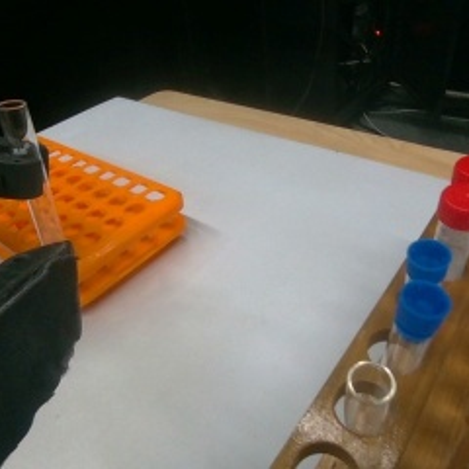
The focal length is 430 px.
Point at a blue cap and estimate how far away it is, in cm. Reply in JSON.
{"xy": [425, 303], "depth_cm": 14.6}
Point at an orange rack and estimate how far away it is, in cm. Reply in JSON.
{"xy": [122, 219], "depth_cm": 33.5}
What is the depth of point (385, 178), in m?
0.429
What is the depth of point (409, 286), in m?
0.147
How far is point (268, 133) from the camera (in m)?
0.576
